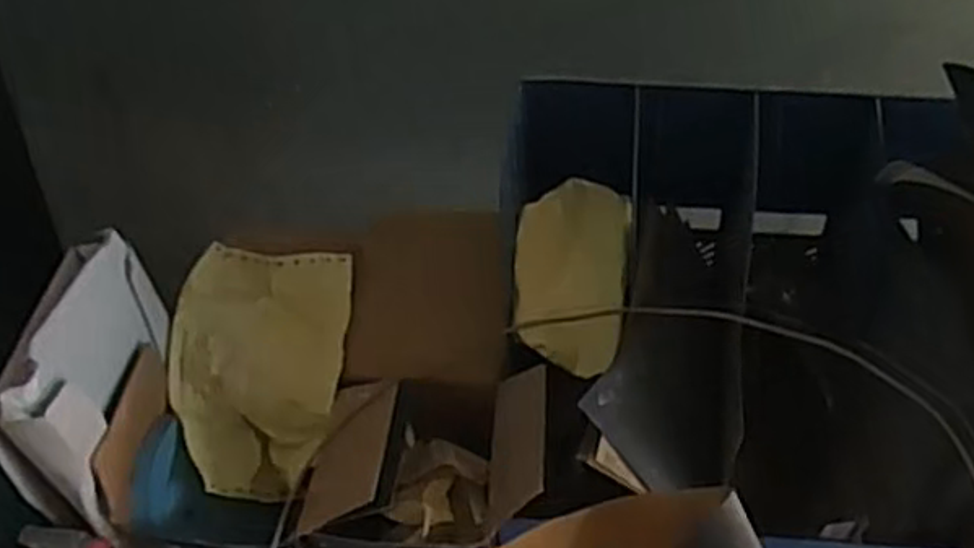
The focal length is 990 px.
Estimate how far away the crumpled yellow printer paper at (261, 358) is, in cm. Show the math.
Edge pixels: (259, 252), (259, 502)
Physical span ≈ 20.0 cm
Span in pixels = 502 - 252 = 250 px
Distance from the camera = focal length * physical span / span in pixels = 990 * 20.0 / 250 = 79.2 cm
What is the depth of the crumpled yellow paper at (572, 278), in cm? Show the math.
Edge pixels: (579, 178), (562, 370)
Physical span ≈ 14.5 cm
Span in pixels = sqrt((579 - 562)^2 + (370 - 178)^2) = 193 px
Distance from the camera = focal length * physical span / span in pixels = 990 * 14.5 / 193 = 74.4 cm
